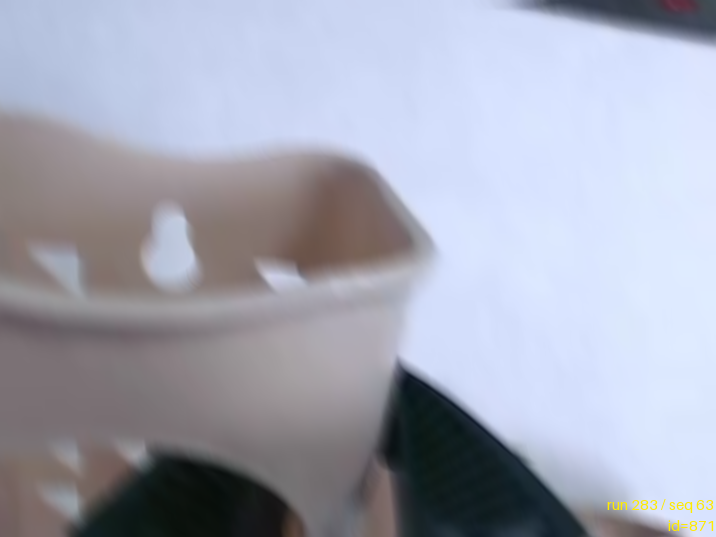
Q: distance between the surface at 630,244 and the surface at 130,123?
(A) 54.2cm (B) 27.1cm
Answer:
B
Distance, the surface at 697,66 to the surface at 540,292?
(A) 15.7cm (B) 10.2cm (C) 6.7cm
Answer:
A
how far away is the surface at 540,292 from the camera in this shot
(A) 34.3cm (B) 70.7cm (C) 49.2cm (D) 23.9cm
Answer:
A
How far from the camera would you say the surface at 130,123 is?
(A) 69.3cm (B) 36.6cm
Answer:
B
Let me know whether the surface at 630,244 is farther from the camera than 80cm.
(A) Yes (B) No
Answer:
B
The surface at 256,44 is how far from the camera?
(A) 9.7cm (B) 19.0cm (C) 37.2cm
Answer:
C
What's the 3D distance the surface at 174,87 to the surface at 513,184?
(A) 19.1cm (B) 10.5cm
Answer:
A
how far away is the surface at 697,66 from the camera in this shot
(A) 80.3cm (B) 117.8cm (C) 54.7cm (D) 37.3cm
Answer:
D
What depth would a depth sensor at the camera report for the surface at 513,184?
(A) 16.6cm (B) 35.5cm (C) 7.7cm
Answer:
B
